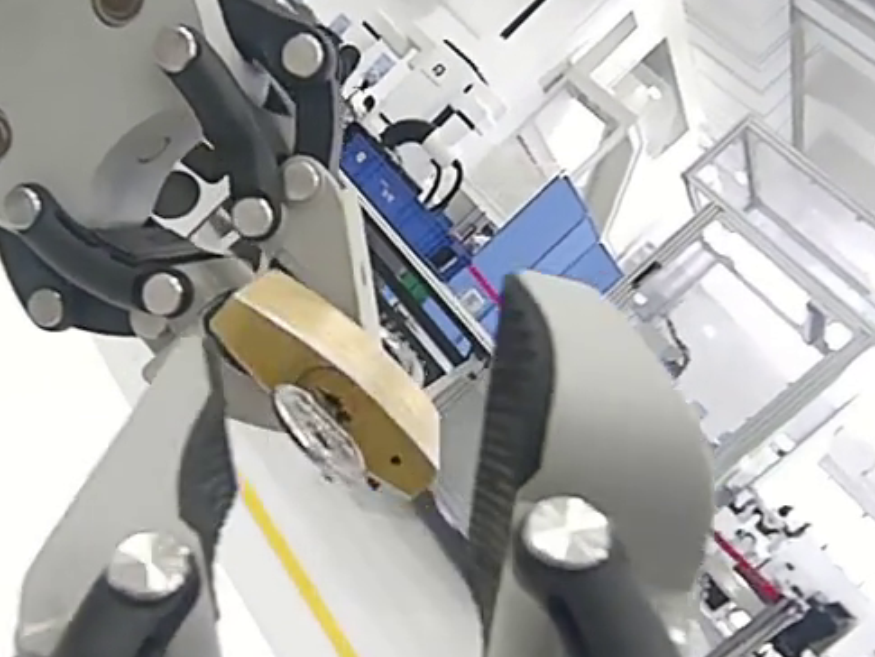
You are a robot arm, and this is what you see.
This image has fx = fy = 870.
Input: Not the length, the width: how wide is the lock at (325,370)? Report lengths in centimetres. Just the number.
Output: 2.3
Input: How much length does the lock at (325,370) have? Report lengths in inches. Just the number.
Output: 1.9
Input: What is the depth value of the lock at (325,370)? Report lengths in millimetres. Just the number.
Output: 147
